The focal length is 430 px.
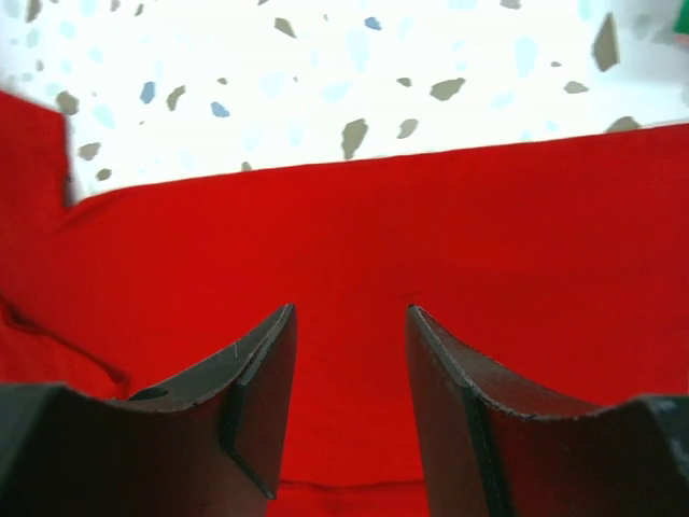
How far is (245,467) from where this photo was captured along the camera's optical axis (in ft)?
0.276

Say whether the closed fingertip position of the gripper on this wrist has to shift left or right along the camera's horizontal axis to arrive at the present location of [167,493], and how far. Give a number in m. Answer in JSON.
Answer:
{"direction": "left", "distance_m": 0.024}

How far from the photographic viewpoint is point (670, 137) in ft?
0.675

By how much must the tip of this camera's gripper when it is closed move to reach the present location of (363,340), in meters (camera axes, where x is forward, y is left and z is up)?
(0.114, -0.008, -0.029)

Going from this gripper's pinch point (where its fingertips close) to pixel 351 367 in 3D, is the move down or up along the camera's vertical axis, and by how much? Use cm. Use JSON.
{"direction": "down", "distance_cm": 4.7}

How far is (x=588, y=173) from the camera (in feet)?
0.715

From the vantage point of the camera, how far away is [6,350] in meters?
0.341

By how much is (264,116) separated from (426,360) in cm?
20.4

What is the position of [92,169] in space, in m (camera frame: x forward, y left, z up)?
(0.304, 0.189, 0.069)

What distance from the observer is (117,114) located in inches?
11.49

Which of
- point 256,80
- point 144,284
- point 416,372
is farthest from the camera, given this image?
point 144,284

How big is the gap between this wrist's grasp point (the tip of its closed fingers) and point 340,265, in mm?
113

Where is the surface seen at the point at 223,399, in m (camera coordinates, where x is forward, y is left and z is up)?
(0.071, 0.022, -0.023)

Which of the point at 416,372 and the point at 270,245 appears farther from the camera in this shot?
the point at 270,245

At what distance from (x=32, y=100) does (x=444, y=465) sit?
377mm

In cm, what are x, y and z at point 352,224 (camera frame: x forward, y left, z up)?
(25.6, 0.0, 2.4)

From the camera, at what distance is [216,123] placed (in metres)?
0.272

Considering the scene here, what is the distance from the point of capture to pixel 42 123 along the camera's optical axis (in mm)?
309

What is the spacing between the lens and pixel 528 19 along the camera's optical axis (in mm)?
216

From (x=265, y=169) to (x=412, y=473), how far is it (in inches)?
8.33

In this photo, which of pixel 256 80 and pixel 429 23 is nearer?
pixel 429 23

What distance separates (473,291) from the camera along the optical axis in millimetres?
242

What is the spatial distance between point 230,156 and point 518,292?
194mm

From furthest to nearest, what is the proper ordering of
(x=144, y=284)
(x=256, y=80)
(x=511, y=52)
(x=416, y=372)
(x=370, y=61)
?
(x=144, y=284) > (x=256, y=80) > (x=370, y=61) > (x=511, y=52) > (x=416, y=372)

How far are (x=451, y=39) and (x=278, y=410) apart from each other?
210 millimetres

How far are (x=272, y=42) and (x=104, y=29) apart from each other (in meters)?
0.128

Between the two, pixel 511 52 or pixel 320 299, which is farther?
pixel 320 299
